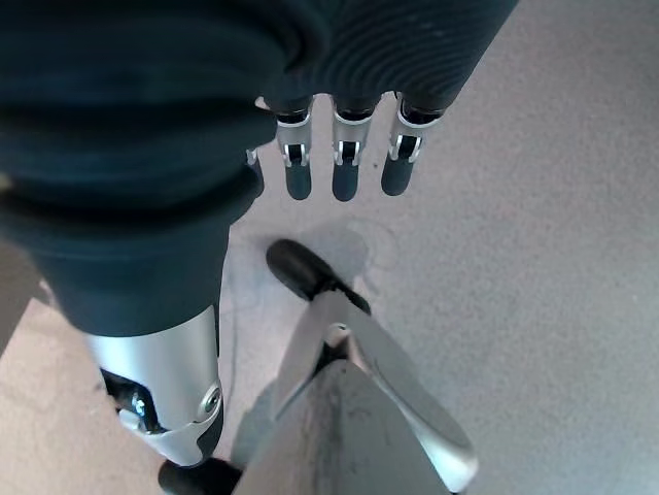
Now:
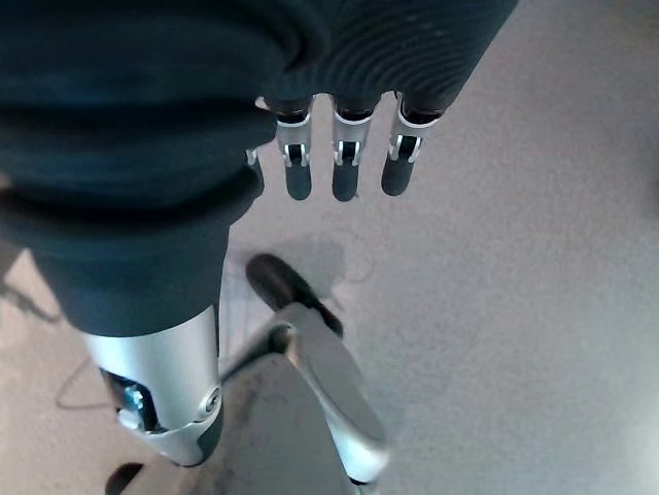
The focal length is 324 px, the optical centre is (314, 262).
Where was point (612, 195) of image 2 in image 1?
[653, 136]
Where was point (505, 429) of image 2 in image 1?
[554, 394]
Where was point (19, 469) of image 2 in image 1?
[74, 464]
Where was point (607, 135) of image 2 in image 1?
[641, 72]
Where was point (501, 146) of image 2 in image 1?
[527, 96]
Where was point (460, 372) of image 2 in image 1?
[502, 339]
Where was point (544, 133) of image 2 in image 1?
[573, 77]
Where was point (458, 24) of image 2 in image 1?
on the gripper
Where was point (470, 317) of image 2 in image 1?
[507, 280]
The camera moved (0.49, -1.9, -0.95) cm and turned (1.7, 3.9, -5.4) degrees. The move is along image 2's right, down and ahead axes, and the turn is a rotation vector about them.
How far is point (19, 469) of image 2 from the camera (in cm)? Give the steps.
Same point in image 1: (74, 464)
Lens distortion: small
Without the rotation = (74, 464) rotated by (-1.7, -3.9, 5.4) degrees = (13, 463)
Parallax in x = 13 - 19 = -6 px, too small to triangulate
Depth by eye ≈ 53.3 cm
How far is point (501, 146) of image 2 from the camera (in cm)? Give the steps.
Same point in image 1: (527, 96)
Lens distortion: small
Without the rotation = (527, 96) rotated by (-1.7, -3.9, 5.4) degrees = (507, 133)
Parallax in y = 133 - 146 = -13 px
Pixels from centre = 133 - 262 = -129 px
Depth = (focal length · move down - pixels from centre · move ahead) / parallax = (324 · (-1.9) - (-129) · (-0.95)) / (-13) = (-615.6 - 122.55) / (-13) = -738.15 / (-13) = 56.8 cm
